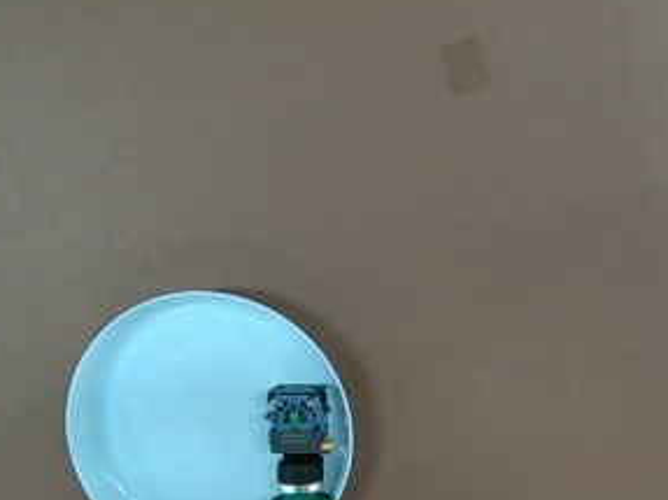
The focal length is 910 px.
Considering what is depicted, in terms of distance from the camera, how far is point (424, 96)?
560mm

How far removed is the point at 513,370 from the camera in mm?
563

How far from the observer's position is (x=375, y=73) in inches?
22.23

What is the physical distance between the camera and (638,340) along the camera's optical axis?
54.6cm

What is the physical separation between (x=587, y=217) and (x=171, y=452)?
1.023 ft

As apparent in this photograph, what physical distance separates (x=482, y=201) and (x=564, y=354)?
10.9 centimetres

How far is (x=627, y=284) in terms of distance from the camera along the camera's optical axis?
0.55 meters

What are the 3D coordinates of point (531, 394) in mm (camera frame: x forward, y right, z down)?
(562, 126, 92)

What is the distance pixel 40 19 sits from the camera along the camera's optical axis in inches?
23.69

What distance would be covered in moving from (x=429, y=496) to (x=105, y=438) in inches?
8.53

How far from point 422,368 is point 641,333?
141 mm

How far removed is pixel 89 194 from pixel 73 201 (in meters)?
0.01

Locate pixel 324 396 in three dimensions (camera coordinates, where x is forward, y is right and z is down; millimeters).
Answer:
(568, -5, 92)

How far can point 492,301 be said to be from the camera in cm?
56.2

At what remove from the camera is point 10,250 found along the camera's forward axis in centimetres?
61.9

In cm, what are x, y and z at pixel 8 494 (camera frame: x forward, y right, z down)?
(63.6, -21.7, 16.6)

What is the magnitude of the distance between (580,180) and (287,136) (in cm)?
18.1

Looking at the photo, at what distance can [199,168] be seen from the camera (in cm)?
59.1

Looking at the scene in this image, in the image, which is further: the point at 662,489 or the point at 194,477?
the point at 194,477

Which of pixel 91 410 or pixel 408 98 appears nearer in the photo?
pixel 408 98

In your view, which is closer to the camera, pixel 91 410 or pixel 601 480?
pixel 601 480
